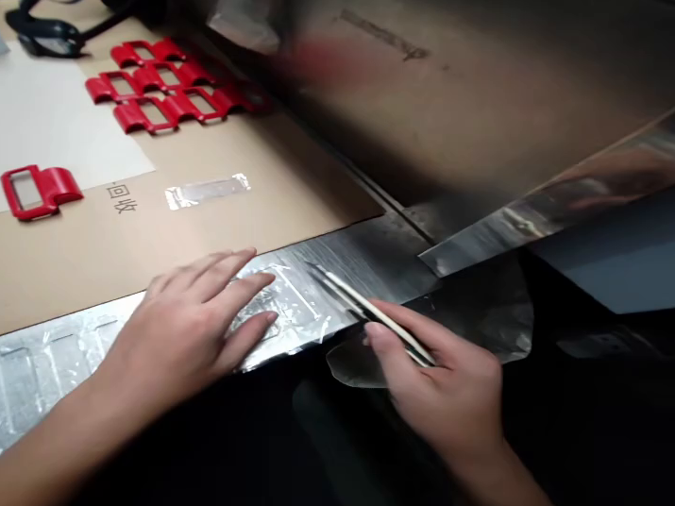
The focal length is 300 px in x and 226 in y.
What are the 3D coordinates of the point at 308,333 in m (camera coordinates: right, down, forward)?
(-0.027, 0.097, 0.272)

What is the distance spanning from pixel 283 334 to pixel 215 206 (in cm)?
19.9

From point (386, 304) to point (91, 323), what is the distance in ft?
0.84

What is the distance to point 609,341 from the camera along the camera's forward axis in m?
0.57

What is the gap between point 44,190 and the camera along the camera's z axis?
0.828ft

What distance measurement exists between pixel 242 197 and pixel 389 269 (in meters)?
0.20

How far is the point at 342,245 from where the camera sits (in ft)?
1.11

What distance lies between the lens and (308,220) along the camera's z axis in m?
0.34

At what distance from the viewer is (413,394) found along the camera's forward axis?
0.719ft

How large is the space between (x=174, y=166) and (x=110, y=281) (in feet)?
0.67

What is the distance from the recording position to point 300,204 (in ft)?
1.15

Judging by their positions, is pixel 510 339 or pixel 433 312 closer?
pixel 510 339

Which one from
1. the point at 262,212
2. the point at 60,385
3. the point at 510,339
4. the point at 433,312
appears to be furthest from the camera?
the point at 433,312

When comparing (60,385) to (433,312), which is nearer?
(60,385)

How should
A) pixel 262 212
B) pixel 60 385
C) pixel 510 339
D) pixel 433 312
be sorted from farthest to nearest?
1. pixel 433 312
2. pixel 510 339
3. pixel 262 212
4. pixel 60 385

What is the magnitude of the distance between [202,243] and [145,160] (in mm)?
174

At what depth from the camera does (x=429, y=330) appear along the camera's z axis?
24.2 cm

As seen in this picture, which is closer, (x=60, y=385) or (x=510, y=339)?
(x=60, y=385)

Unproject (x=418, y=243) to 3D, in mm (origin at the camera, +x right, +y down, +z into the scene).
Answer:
(83, -14, 363)

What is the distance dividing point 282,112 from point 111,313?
15.70 inches

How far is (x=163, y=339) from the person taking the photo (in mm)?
164

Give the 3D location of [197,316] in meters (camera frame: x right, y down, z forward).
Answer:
(-0.087, 0.053, 0.170)

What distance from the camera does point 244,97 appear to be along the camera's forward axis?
0.41 m
